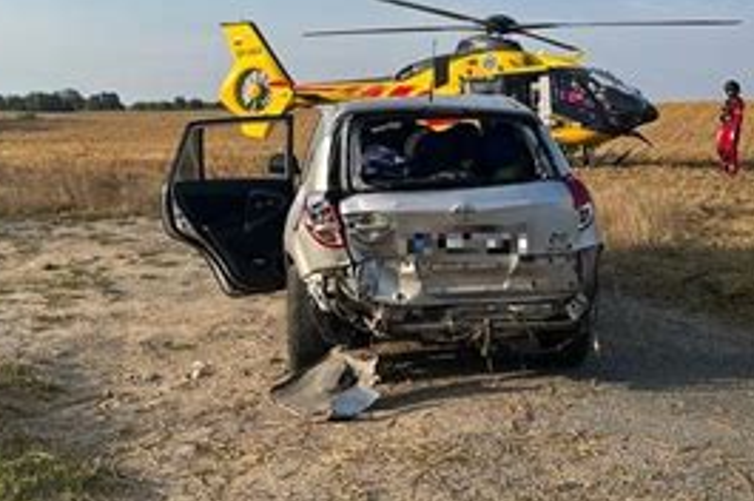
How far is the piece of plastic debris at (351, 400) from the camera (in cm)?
641.4
